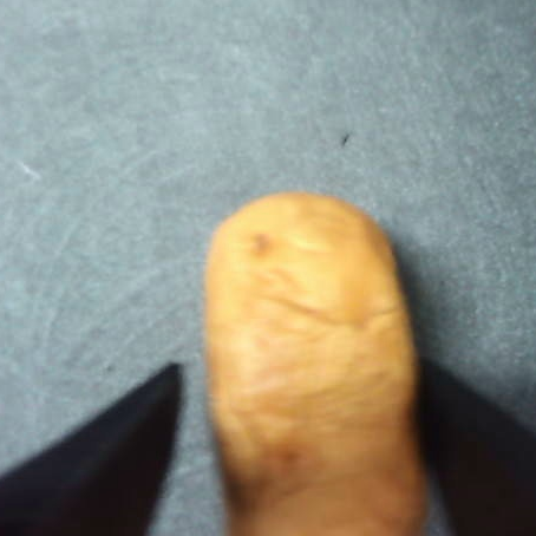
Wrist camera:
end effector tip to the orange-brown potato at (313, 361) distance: 2.1 centimeters
